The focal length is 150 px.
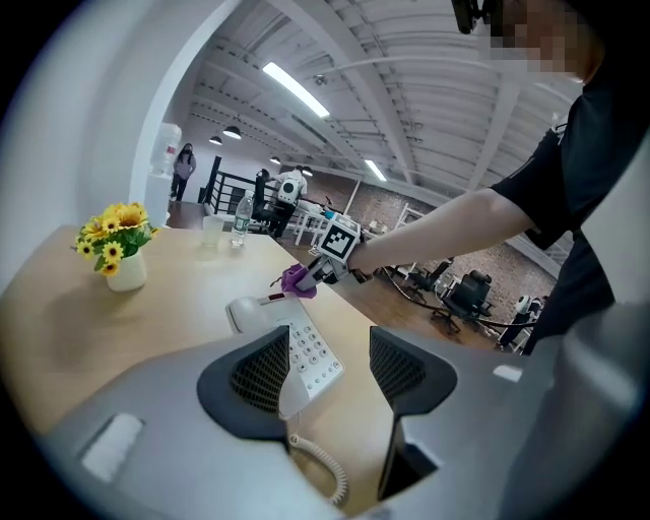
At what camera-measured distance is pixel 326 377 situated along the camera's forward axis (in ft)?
0.77

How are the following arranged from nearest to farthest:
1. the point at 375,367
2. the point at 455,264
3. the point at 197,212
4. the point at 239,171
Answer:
the point at 375,367 < the point at 197,212 < the point at 455,264 < the point at 239,171

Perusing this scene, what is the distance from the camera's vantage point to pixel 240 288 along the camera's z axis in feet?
1.26

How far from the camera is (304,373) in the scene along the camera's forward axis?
218 millimetres

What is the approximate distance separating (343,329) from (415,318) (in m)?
2.69

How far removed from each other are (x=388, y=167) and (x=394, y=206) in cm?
126.1

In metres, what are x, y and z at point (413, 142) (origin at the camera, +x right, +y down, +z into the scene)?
(1.815, -2.394, 2.489)

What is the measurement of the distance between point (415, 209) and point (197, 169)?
22.779 ft

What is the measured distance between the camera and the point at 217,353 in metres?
0.05

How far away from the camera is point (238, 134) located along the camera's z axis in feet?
9.41

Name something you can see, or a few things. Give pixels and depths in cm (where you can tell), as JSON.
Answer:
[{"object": "coiled cord", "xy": [333, 467]}, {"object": "phone", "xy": [302, 355], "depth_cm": 24.2}]

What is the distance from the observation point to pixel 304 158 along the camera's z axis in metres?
5.32

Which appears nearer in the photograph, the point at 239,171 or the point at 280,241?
the point at 280,241

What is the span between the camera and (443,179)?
10.510ft

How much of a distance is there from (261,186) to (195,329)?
2558 millimetres

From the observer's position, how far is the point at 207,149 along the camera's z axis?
11.478 ft

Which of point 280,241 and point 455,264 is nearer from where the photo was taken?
point 280,241

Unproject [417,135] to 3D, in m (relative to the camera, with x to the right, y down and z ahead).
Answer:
(1.749, -2.341, 2.212)
